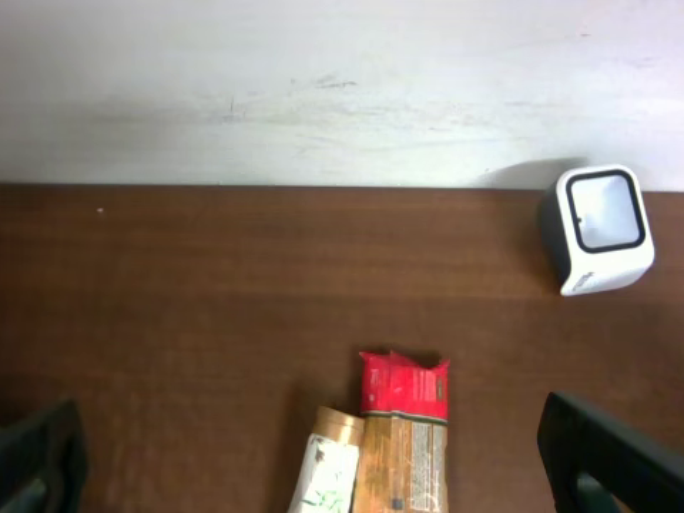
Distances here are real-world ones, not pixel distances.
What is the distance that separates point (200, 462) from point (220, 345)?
0.122m

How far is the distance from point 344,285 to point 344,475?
0.208 m

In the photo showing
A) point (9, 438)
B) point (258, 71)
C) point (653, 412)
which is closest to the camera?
point (9, 438)

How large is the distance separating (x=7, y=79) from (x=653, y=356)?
0.739 m

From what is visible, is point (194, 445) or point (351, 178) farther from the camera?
point (351, 178)

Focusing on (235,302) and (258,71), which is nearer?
(258,71)

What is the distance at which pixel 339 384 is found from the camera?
497 mm

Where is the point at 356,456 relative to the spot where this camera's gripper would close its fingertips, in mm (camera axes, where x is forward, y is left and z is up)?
(339, -20, -154)

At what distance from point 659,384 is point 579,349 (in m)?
0.083

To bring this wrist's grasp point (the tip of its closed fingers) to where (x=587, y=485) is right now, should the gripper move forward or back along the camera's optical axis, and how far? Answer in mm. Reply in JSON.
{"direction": "back", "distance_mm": 17}

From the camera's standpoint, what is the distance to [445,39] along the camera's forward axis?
40.8 centimetres

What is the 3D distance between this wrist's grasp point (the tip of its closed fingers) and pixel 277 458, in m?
0.410

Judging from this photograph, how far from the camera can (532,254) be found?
567 millimetres

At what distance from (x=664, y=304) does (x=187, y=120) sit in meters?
0.575

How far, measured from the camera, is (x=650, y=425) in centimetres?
48.3

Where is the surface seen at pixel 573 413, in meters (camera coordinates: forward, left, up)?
(0.083, -0.040, -0.028)

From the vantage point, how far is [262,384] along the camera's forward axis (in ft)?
1.626

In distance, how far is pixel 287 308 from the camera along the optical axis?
53.4cm

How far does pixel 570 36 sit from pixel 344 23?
0.193m

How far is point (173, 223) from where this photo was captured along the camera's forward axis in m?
0.583

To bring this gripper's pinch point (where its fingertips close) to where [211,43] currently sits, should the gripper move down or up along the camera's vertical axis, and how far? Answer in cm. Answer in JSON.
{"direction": "up", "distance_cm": 22.7}

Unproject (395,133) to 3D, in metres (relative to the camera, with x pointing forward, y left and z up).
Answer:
(0.519, -0.058, 0.137)

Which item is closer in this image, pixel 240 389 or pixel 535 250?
pixel 240 389

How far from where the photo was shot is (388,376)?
466 mm

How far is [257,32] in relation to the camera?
40.1cm

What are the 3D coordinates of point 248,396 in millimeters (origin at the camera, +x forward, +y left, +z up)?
(489, 101, -150)

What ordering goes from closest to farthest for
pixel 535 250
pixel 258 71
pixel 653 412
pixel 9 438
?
1. pixel 9 438
2. pixel 258 71
3. pixel 653 412
4. pixel 535 250
